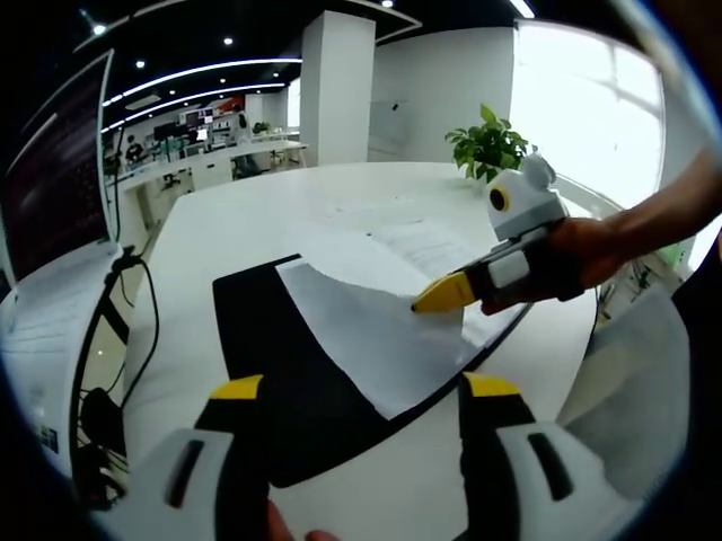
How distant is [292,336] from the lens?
0.862 ft

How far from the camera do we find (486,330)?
27.0 cm

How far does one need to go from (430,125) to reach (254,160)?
3413 mm

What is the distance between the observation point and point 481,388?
84 millimetres

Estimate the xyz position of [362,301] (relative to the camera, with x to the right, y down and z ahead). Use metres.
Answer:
(-0.002, 0.041, 0.316)

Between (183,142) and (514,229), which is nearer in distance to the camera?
(514,229)

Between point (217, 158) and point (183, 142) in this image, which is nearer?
point (217, 158)

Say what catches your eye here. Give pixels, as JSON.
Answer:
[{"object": "window", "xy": [587, 103]}]

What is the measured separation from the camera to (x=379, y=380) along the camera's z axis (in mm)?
221

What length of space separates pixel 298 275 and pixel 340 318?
110 mm

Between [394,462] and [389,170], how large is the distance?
1.10 m

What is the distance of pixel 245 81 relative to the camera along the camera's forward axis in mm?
4582

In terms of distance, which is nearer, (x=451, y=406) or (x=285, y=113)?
(x=451, y=406)

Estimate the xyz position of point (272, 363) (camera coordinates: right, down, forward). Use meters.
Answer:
(-0.099, 0.101, 0.230)

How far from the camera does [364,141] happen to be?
2.84m

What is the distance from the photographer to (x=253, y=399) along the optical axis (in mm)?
79

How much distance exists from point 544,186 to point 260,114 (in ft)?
25.92

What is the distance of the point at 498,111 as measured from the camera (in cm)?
182.7
